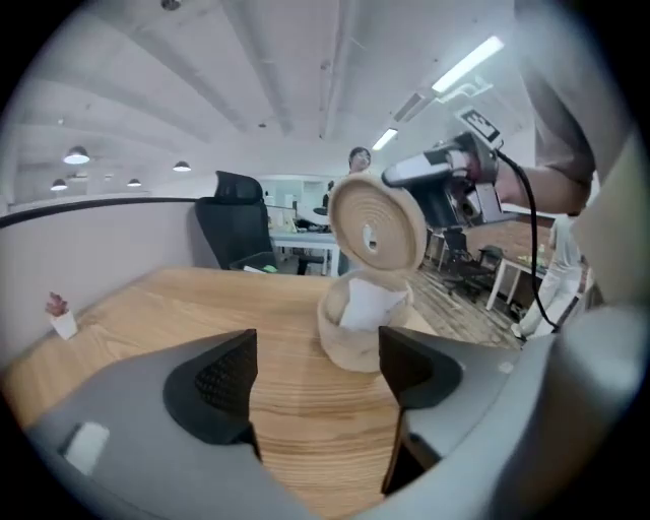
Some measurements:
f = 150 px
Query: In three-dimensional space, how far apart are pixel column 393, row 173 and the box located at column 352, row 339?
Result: 8.0 inches
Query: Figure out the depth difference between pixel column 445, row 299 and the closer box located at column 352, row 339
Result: 68.8 inches
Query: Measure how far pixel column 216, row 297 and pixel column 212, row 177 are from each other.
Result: 256.3 inches
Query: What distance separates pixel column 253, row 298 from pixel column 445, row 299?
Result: 101.7 inches
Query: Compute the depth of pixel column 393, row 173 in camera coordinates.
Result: 6.5 inches
